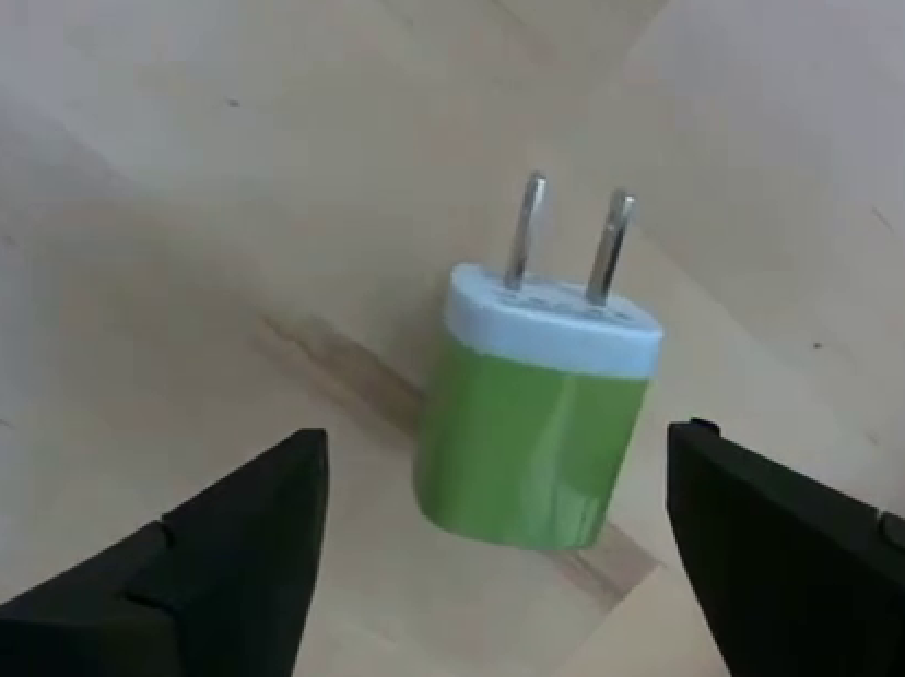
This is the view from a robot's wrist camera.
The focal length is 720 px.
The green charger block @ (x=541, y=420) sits 0.8 centimeters from the gripper's fingertips.
